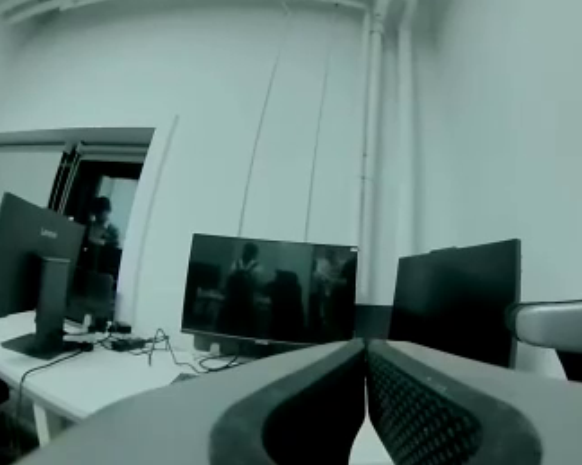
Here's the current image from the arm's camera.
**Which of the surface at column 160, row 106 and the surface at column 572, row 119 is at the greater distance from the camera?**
The surface at column 160, row 106 is further away.

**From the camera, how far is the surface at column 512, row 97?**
Somewhere near 2.3 ft.

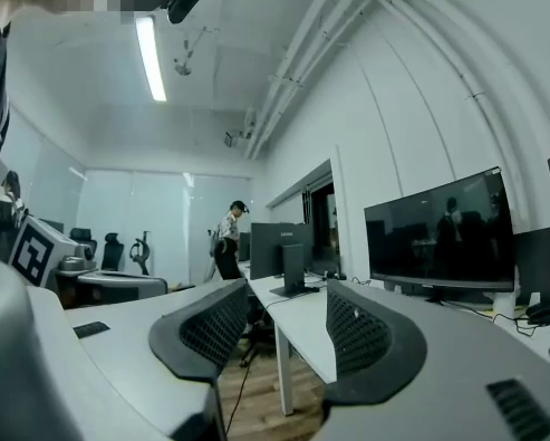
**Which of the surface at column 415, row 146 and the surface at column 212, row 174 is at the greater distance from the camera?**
The surface at column 212, row 174 is further away.

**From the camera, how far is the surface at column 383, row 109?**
Somewhere near 2.7 ft.

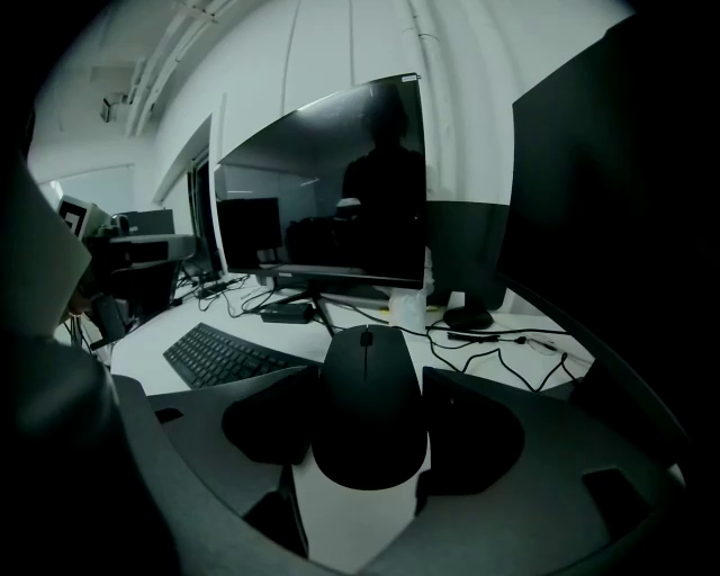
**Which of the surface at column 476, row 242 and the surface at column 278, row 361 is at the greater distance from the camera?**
The surface at column 476, row 242 is further away.

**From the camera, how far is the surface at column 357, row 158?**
Somewhere near 0.8 ft.

